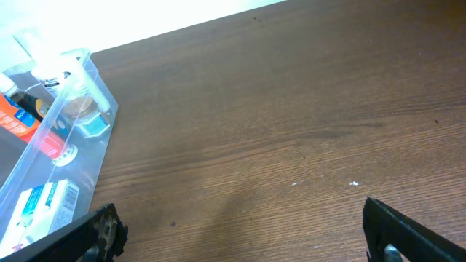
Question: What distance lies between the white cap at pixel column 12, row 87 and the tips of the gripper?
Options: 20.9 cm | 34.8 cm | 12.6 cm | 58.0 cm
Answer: 34.8 cm

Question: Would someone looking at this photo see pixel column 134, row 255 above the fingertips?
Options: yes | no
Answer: no

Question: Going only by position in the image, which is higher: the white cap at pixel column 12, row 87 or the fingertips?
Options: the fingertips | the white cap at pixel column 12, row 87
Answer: the white cap at pixel column 12, row 87

